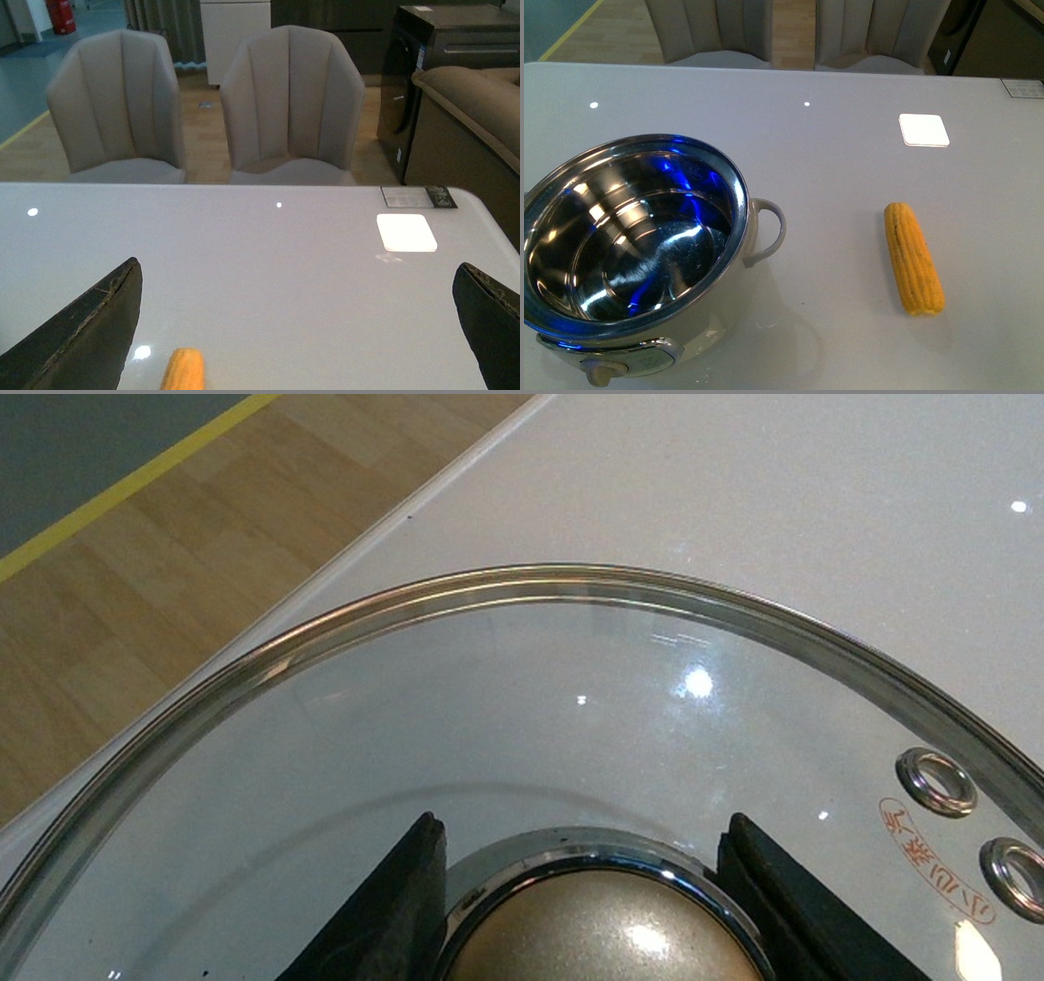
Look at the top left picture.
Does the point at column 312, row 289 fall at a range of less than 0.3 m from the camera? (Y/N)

N

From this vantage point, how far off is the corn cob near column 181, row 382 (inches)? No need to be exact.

It's 15 in away.

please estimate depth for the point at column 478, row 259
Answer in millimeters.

Around 608 mm.

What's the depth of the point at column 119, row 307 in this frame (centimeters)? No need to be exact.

About 9 cm from the camera.

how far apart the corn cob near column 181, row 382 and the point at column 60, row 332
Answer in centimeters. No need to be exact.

About 35 cm, straight-line.

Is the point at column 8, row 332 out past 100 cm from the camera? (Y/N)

N

